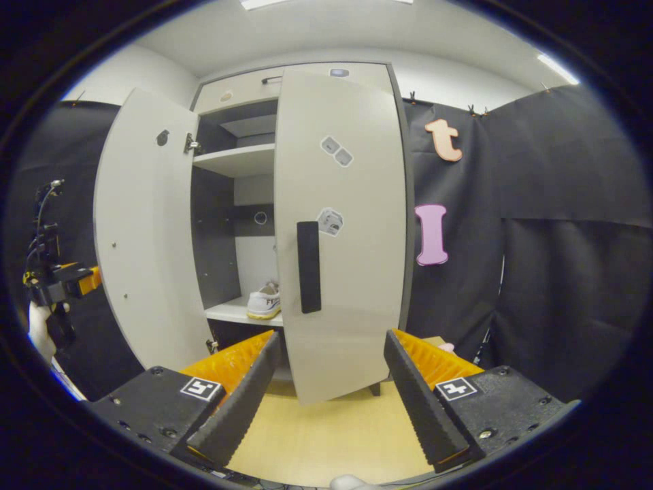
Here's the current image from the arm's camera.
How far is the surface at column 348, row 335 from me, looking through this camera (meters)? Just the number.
0.404

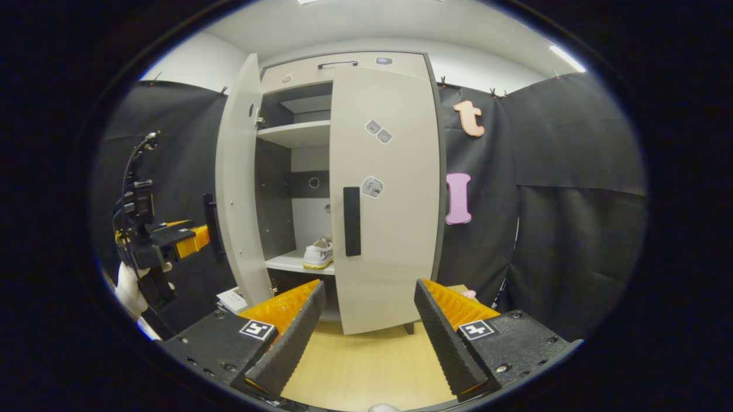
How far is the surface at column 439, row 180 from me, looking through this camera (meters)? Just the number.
0.427

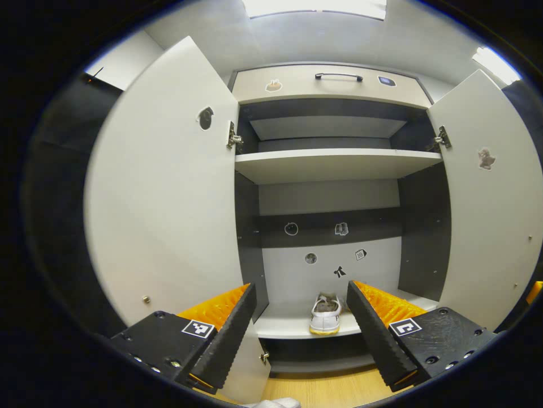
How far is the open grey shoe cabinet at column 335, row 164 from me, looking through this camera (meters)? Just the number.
0.363

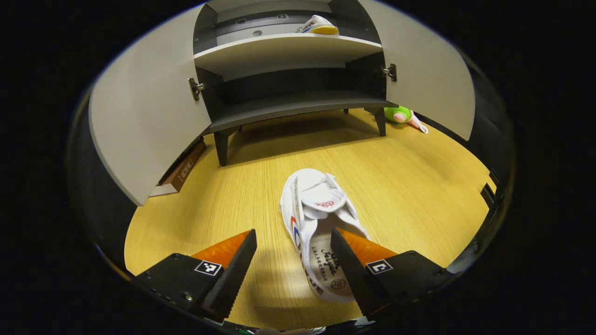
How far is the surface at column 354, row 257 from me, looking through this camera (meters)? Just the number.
0.086

